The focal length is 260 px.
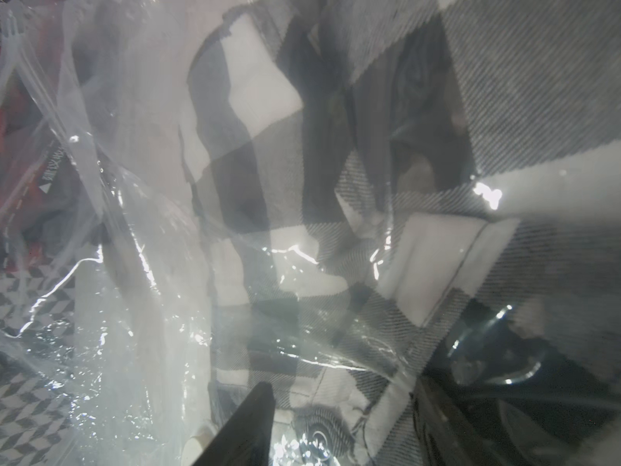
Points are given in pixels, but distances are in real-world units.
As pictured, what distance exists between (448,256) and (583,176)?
0.037 m

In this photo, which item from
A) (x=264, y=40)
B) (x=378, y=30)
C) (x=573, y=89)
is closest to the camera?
(x=573, y=89)

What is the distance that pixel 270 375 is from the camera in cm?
13.6

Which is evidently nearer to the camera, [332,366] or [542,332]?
[542,332]

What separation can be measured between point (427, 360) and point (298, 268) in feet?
0.200

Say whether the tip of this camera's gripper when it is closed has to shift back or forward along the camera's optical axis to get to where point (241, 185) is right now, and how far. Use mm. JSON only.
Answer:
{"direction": "forward", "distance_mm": 34}

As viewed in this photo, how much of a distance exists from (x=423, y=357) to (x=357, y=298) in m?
0.031

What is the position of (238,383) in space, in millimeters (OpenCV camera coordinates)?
(-43, 83, 153)

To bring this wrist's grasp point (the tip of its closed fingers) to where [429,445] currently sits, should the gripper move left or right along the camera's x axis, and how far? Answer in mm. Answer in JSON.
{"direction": "right", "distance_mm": 28}

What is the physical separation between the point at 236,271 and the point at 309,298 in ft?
0.154

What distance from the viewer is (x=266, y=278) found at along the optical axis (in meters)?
0.128

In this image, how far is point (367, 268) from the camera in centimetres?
10.4

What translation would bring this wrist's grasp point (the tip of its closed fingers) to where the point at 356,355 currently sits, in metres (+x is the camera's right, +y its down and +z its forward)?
(0.013, -0.004, 0.018)

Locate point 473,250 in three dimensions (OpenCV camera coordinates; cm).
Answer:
(5.2, 0.5, 8.2)

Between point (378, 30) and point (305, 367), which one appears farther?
point (305, 367)

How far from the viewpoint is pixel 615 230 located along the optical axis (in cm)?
6.0

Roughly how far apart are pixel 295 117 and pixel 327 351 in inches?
3.77

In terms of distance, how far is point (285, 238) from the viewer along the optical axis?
118 mm

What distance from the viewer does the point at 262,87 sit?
0.371 feet

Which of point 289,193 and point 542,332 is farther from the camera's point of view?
point 289,193

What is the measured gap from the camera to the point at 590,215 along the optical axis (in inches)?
2.51

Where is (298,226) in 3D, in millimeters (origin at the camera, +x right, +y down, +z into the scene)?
(-5, -2, 114)

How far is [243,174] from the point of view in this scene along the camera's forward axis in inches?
4.95

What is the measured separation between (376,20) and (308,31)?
30 millimetres

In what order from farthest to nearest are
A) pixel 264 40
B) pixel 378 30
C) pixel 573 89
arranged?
pixel 264 40
pixel 378 30
pixel 573 89

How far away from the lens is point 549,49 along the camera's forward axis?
0.061 m

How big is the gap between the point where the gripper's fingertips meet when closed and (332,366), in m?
0.025
